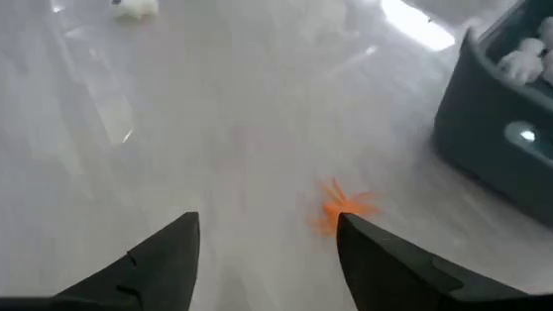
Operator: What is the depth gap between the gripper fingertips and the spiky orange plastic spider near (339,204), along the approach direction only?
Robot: 0.050 metres more.
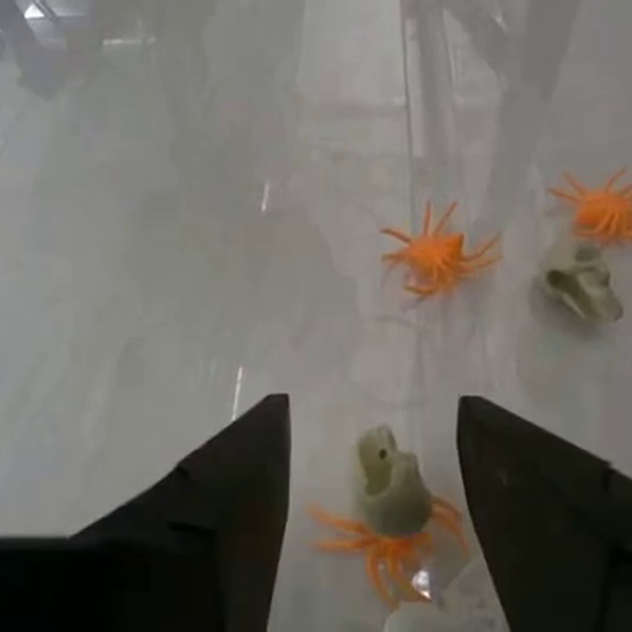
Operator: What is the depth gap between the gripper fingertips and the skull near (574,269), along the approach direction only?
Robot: 0.045 metres more.
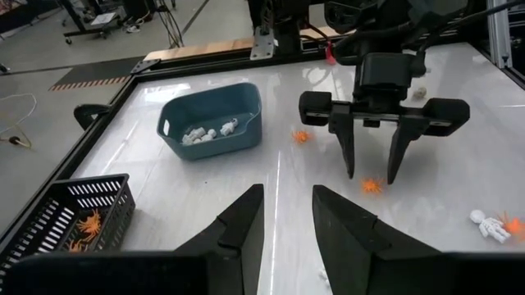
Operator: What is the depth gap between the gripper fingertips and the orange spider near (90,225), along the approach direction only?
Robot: 0.190 metres more.
